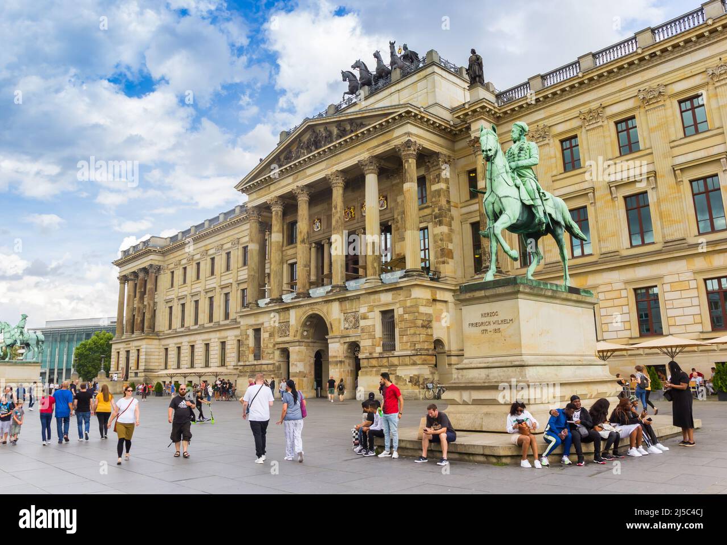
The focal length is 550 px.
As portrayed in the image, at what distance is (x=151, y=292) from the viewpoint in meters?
74.4

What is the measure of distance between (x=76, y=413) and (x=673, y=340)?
79.4 ft

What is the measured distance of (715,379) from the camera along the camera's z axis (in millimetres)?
23808

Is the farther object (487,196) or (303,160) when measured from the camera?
(303,160)

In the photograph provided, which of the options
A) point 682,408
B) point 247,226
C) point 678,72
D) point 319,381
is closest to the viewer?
point 682,408

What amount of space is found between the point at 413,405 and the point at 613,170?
17.8 metres

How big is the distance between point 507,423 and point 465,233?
1099 inches

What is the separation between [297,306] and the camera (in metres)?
40.7

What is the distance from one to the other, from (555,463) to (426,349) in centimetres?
2344

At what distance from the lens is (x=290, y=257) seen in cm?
4919

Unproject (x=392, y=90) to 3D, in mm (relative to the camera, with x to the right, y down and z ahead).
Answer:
(2163, -13794, 41542)

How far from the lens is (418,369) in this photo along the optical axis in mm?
32485

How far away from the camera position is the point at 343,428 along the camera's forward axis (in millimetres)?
18091

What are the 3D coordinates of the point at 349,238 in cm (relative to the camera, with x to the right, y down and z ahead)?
(-107, -270, 4278)

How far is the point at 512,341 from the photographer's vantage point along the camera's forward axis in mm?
12360

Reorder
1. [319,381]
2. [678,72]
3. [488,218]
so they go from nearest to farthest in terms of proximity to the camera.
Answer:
[488,218] → [678,72] → [319,381]

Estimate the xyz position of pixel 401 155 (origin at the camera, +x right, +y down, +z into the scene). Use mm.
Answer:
(2530, -7731, 36262)

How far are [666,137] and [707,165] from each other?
105 inches

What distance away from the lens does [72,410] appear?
1880 centimetres

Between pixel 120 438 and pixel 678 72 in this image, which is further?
pixel 678 72

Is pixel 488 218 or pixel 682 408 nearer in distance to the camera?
pixel 682 408

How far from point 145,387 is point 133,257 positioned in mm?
26896

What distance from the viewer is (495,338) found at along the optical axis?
12.7 meters
